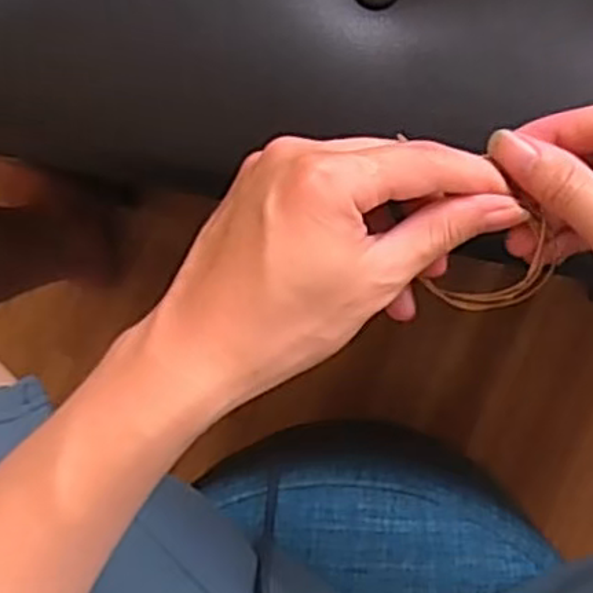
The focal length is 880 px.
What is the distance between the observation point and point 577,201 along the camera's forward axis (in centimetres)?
32.4

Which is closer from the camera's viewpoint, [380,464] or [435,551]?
[435,551]

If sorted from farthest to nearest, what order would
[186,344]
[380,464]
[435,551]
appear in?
1. [380,464]
2. [435,551]
3. [186,344]

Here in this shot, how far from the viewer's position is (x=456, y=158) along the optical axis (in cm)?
32.6

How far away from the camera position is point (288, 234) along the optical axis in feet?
0.994

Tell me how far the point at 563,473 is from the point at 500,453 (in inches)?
2.67

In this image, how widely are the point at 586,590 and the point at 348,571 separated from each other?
0.136 metres

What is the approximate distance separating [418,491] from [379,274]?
0.803 feet

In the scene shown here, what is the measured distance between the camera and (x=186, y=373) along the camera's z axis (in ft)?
1.023

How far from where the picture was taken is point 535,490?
90.4 cm

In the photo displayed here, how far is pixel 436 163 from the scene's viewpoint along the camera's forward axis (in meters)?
0.321

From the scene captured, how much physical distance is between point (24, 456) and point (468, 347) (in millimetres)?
636

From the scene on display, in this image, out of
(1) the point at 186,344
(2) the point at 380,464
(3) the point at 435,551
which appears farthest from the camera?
(2) the point at 380,464

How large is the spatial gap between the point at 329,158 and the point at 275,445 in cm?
54.1

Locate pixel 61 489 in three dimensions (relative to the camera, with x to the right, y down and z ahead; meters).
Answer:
(-0.082, 0.067, 0.312)

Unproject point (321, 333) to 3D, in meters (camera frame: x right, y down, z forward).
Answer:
(0.009, 0.013, 0.318)

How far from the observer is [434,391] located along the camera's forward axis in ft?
3.030

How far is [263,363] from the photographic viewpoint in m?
0.313

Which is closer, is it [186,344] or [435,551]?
[186,344]

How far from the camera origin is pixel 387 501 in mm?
522

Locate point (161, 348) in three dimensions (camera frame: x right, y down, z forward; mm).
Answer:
(-48, 19, 320)

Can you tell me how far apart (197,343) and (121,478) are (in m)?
0.056
